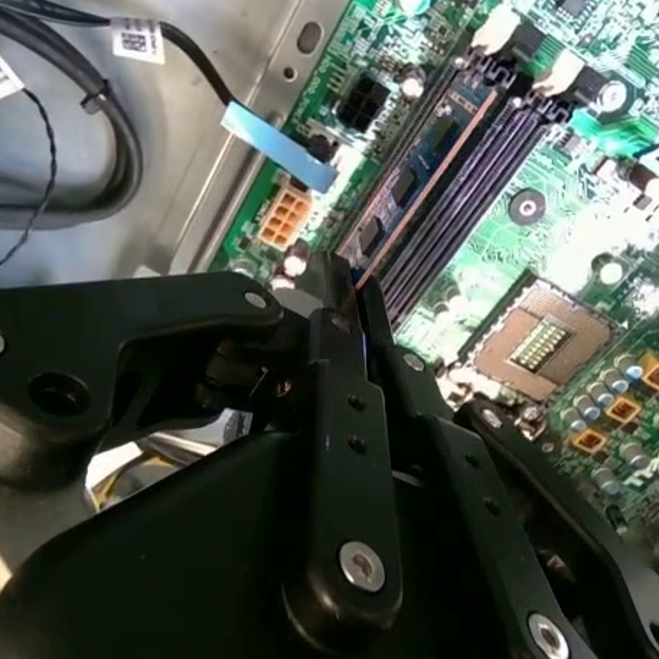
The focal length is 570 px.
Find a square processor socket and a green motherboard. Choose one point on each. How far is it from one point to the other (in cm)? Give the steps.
Square processor socket: at (544, 338), depth: about 20.6 cm
Green motherboard: at (607, 302), depth: about 20.0 cm
Gap across the image: about 2.4 cm
Depth gap = 20.6 - 20.0 = 0.6 cm
Distance = sqrt(gap across the image^2 + depth gap^2) = sqrt(2.4^2 + 0.6^2) = 2.5 cm
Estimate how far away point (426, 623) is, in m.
0.07
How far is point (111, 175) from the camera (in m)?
0.19
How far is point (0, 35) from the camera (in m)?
0.16
